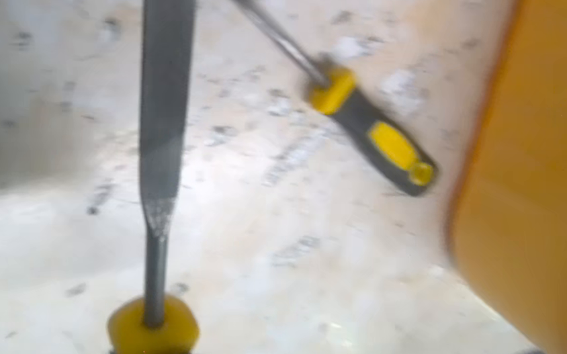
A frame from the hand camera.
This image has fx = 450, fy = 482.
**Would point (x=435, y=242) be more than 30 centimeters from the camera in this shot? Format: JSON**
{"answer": false}

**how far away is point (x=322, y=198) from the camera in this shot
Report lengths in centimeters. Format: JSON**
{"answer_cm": 19.2}

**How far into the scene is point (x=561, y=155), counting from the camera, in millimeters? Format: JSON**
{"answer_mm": 186}

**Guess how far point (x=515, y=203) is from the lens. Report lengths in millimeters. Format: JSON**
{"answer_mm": 200}

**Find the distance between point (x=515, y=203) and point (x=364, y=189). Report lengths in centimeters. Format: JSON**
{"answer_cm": 5.2}

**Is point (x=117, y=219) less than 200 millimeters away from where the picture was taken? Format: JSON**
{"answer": true}

